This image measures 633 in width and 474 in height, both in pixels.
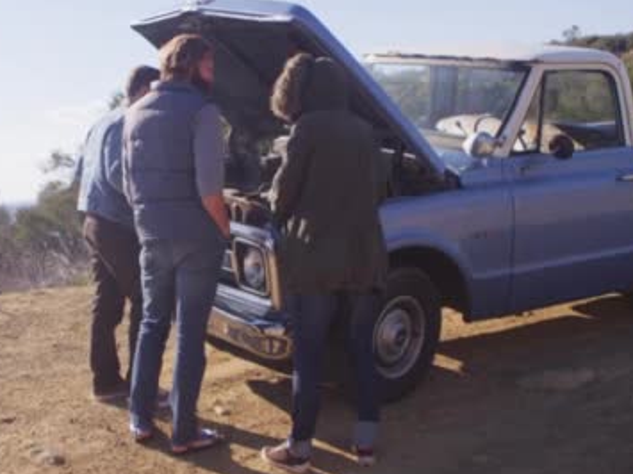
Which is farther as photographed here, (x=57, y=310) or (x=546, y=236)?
(x=57, y=310)

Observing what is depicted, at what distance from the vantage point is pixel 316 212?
14.1ft

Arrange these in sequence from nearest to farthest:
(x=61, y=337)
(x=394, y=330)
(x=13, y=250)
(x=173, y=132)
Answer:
1. (x=173, y=132)
2. (x=394, y=330)
3. (x=61, y=337)
4. (x=13, y=250)

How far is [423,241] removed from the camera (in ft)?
17.8

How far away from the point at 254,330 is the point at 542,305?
7.29 ft

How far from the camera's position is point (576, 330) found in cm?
728

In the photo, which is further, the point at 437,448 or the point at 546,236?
the point at 546,236

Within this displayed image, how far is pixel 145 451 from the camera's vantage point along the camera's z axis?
488 cm

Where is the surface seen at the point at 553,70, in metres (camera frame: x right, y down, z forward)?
(1.51, -1.07, 6.15)

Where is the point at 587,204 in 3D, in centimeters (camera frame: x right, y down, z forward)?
(177, -22, 630)

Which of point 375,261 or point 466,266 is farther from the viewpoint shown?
point 466,266

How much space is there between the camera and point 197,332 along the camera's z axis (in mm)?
4656

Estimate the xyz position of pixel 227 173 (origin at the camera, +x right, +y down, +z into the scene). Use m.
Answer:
(-0.60, -0.43, 6.37)

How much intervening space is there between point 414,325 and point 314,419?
116 centimetres

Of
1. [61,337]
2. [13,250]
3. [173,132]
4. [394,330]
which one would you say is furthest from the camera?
[13,250]

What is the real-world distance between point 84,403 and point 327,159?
2389mm

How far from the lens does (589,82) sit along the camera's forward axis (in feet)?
21.1

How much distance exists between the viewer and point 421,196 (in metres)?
5.53

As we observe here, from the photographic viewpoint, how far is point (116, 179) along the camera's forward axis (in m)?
5.08

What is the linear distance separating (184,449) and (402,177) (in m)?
2.08

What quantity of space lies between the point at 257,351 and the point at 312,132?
4.44 ft

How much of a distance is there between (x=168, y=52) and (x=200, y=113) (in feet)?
1.16

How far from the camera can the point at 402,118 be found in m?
5.24
